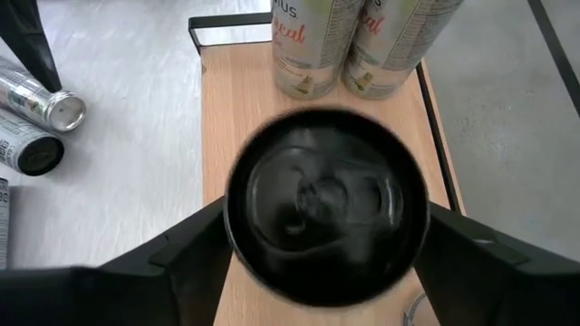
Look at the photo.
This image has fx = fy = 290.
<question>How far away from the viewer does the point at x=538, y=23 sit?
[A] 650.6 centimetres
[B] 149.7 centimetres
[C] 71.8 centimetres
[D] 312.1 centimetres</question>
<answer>[B] 149.7 centimetres</answer>
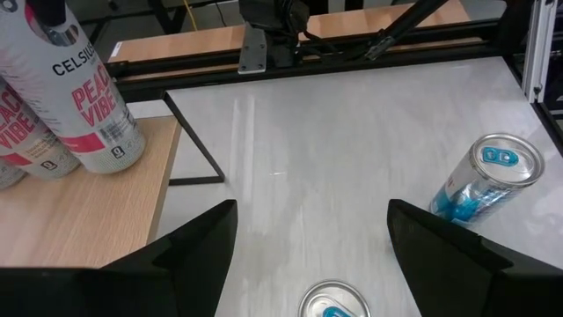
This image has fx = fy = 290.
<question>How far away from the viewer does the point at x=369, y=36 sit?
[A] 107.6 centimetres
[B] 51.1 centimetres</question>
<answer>[B] 51.1 centimetres</answer>
